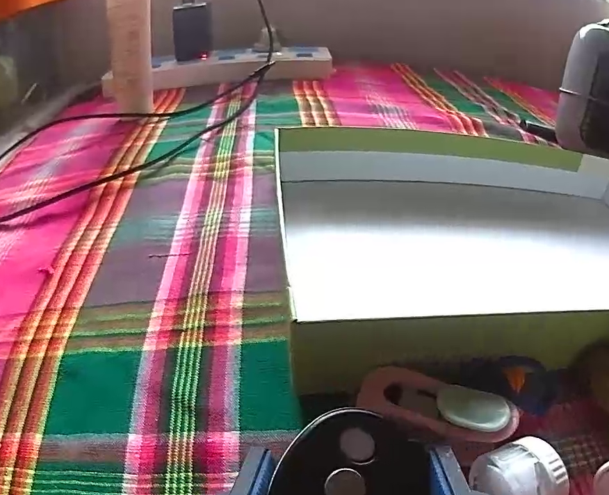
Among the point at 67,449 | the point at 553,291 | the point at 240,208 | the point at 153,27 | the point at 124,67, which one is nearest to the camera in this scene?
the point at 67,449

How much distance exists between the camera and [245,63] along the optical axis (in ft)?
1.41

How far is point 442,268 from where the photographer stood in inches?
7.53

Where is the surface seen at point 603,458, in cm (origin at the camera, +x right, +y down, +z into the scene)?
(10.9, 7.1, 11.3)

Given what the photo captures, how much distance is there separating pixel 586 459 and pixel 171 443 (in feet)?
0.48

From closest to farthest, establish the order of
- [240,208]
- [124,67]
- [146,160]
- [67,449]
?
[67,449] < [240,208] < [146,160] < [124,67]

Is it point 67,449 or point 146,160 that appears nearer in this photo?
point 67,449

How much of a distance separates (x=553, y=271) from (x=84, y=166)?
0.31m

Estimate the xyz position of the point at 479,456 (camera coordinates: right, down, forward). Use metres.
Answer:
(0.049, 0.057, 0.102)

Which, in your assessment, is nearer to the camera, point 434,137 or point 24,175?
point 434,137

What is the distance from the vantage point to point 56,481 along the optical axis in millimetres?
109

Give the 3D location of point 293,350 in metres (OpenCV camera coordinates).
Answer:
(-0.003, 0.029, 0.121)

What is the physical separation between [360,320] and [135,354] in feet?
0.30

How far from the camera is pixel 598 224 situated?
237mm

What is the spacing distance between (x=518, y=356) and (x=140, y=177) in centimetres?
24.0

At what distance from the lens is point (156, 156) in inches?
11.28

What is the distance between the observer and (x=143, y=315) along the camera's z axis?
16.9cm

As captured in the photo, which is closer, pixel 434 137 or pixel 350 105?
pixel 434 137

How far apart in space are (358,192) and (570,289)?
0.12 metres

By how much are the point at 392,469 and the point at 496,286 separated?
0.374 ft

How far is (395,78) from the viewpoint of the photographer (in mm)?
475

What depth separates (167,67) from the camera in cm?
43.1

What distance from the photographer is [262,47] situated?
45.5 cm
